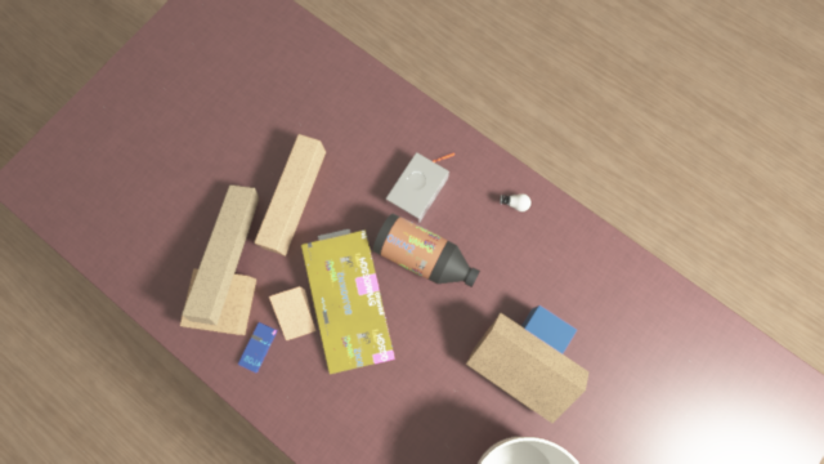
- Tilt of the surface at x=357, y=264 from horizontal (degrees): 10
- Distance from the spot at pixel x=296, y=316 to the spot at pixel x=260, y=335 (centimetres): 6.5
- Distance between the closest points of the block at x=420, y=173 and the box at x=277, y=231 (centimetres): 13.3
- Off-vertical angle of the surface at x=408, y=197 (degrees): 90
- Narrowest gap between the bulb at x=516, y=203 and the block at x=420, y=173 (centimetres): 9.3
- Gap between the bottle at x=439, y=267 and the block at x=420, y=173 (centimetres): 1.2
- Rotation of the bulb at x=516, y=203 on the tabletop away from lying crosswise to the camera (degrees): 9
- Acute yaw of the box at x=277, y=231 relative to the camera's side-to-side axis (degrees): 72
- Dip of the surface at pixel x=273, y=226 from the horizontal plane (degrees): 0
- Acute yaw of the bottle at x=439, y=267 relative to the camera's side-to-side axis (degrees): 27
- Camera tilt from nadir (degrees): 13
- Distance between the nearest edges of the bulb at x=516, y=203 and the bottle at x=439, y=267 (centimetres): 10.6
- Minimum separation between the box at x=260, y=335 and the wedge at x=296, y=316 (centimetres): 0.9
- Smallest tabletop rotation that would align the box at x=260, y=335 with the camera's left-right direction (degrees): 66
